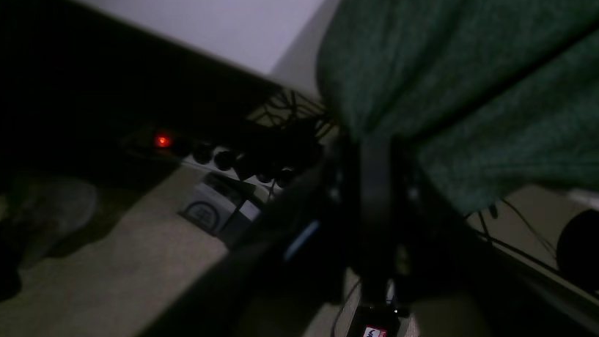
1. Judging by depth only, is pixel column 565, row 166 nearer to the viewer than pixel column 34, row 278? Reply YES or NO.
YES
2. Judging by depth only, is pixel column 421, row 35 nearer to the viewer than pixel column 27, row 256? Reply YES or NO.
YES
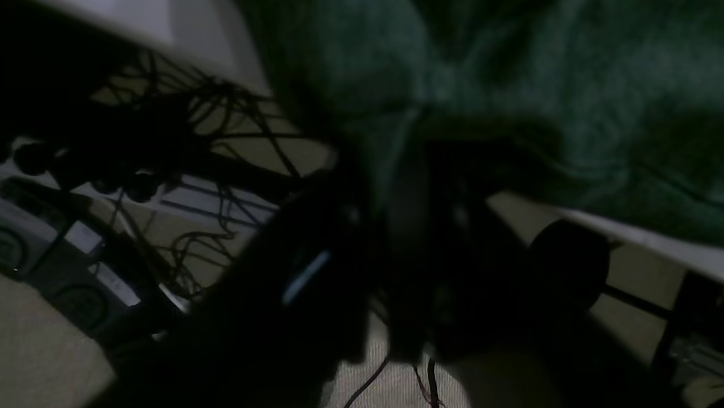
3. Judging by depth only, is pixel column 401, row 205 nearer to the viewer than pixel column 101, row 315? Reply YES or NO.
YES
